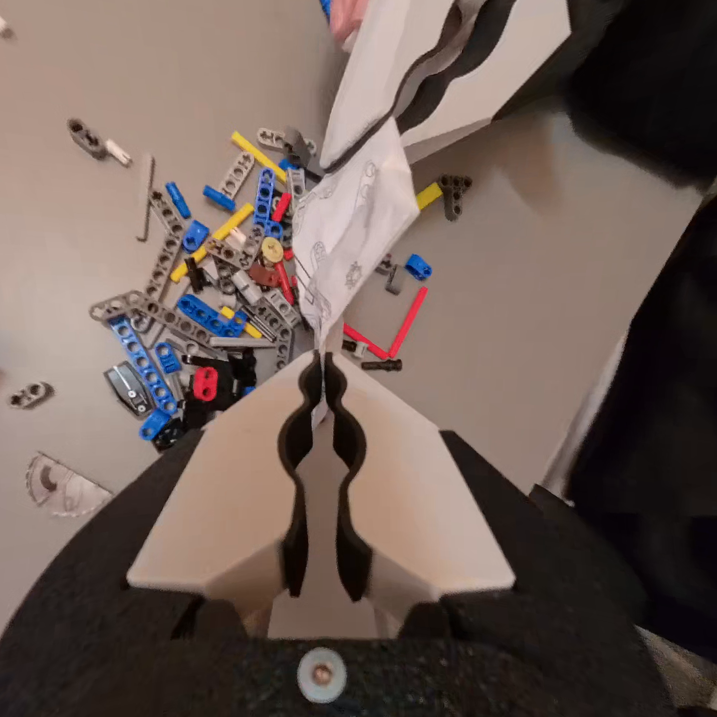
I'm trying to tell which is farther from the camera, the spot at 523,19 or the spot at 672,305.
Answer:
spot at 672,305
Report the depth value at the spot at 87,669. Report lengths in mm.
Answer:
47
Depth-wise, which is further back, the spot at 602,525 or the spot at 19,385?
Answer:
spot at 602,525
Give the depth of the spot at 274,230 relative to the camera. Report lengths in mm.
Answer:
214
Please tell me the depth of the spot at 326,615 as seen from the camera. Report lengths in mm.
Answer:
224
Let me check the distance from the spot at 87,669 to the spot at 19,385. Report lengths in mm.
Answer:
168
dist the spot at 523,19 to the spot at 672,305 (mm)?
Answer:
300
